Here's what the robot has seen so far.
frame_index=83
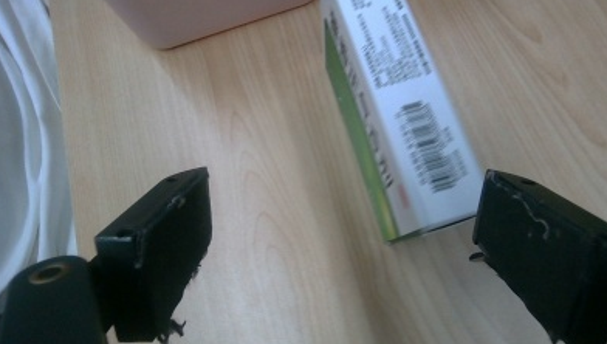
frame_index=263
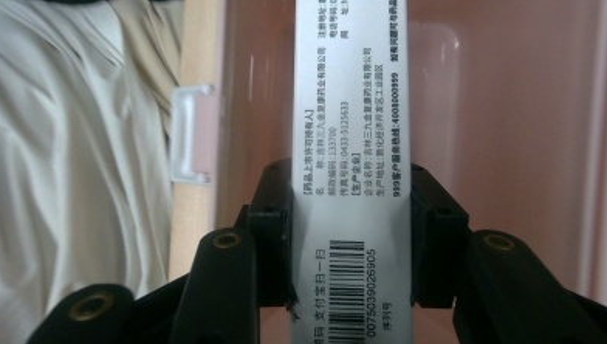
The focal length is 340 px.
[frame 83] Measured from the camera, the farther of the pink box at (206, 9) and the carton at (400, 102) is the pink box.
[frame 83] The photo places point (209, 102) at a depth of 25 cm.
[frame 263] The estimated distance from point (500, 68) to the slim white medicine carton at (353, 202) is 22 cm.
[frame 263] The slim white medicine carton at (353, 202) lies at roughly 8 cm from the camera.
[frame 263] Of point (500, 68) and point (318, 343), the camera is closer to point (318, 343).
